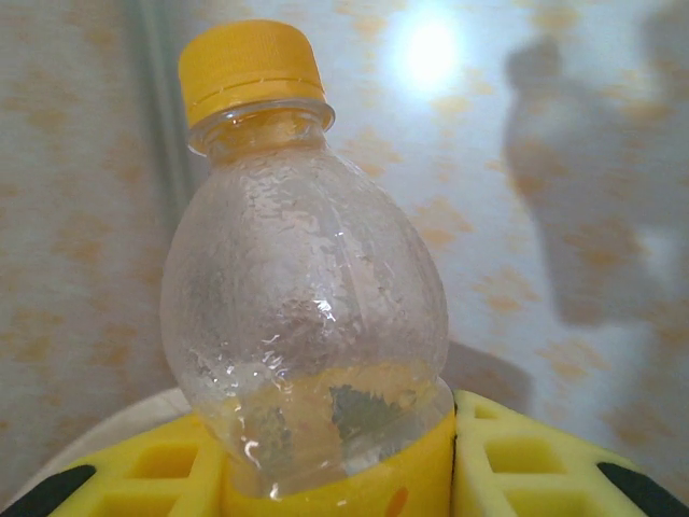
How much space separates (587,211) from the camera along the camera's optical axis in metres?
0.35

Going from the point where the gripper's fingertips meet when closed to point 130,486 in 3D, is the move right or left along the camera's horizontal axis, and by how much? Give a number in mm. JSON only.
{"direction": "left", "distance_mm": 31}

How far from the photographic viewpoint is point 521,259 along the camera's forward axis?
389mm

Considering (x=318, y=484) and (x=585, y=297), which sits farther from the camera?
(x=585, y=297)

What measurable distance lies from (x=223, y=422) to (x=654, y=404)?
1.551 feet

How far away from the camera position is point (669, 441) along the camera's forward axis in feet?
1.34

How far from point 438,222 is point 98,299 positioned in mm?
344

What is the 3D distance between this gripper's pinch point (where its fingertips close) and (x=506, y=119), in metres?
0.32

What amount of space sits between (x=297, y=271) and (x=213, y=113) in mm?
35

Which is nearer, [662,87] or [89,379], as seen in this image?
[662,87]

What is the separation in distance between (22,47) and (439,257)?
389mm

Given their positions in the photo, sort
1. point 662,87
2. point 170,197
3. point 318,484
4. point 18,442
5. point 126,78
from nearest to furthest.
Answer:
point 318,484
point 662,87
point 18,442
point 126,78
point 170,197

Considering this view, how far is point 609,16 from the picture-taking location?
29.6 cm

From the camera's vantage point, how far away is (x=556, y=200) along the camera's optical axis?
1.174ft

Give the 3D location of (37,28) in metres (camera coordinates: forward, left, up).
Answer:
(0.328, 0.236, 0.180)

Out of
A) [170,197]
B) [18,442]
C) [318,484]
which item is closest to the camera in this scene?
[318,484]

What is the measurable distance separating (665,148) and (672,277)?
10.9cm

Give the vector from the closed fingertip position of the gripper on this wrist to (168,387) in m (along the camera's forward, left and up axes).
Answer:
(0.445, 0.220, -0.128)

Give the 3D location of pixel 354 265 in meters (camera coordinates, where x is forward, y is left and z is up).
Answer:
(0.073, -0.003, -0.001)

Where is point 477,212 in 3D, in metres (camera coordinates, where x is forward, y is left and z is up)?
(0.386, -0.126, 0.043)

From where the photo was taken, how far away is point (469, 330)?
1.442 ft

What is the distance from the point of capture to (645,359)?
385 millimetres

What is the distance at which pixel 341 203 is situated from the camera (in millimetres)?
79

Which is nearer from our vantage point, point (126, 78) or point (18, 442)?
point (18, 442)

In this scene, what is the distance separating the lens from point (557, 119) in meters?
0.33

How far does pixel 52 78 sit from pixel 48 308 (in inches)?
7.69

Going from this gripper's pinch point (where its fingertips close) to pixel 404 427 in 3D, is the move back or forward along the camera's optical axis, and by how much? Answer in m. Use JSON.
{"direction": "back", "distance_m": 0.026}
